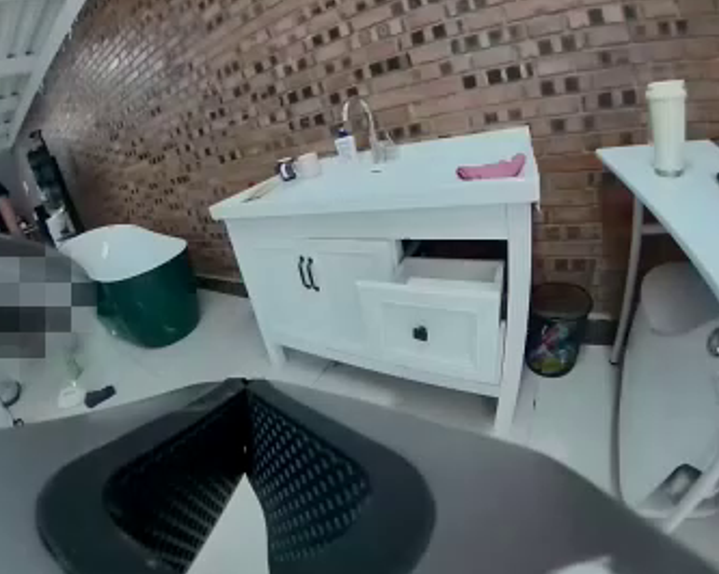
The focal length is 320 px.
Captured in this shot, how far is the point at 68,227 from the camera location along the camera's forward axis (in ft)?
9.047

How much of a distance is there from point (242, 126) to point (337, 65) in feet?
2.058

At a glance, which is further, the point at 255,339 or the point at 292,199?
the point at 255,339

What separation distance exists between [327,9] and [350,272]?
103.1 centimetres

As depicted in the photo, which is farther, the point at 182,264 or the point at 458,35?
the point at 182,264

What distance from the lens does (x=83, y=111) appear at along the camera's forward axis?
1.957 metres

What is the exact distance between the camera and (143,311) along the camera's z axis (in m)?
1.580

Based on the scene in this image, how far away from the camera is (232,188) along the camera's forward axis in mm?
1723

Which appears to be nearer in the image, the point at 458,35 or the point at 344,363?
the point at 458,35

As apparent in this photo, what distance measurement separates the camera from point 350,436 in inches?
3.28

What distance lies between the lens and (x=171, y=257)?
161.0cm

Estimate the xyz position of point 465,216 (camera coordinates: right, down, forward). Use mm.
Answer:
(269, -167, 829)

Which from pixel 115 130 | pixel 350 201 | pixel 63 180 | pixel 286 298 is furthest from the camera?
pixel 63 180

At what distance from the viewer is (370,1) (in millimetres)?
947

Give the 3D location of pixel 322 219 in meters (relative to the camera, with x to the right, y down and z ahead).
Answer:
(-0.111, -0.213, 1.016)

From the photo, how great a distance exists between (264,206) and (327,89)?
0.594 meters

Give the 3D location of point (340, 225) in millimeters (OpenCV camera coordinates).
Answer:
(-56, -188, 1003)

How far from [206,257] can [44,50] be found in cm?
302.2

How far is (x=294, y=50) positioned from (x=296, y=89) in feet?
0.565

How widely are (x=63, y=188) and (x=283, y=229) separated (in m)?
3.600

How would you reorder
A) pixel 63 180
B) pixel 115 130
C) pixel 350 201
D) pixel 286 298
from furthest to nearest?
1. pixel 63 180
2. pixel 115 130
3. pixel 286 298
4. pixel 350 201

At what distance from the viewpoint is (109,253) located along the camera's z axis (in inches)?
68.01

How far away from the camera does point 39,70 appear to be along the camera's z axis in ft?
6.313
